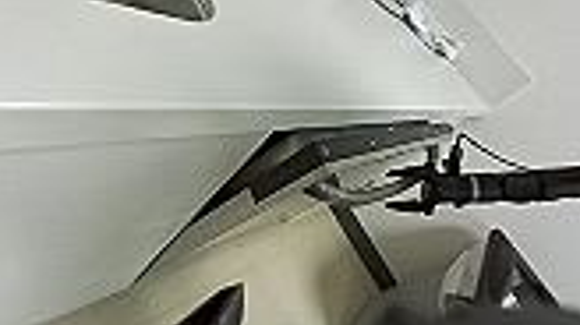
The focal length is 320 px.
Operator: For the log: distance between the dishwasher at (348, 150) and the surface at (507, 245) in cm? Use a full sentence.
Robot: A string stretched from the dishwasher at (348, 150) to the surface at (507, 245) would measure 91.4 cm.
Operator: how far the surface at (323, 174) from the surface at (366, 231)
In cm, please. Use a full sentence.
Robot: In the real scene, the surface at (323, 174) and the surface at (366, 231) are separated by 133.2 cm, point to point.
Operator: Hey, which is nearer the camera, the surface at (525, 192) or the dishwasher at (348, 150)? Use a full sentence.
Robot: Comparing the surface at (525, 192) with the dishwasher at (348, 150), the nearer to the camera is the dishwasher at (348, 150).
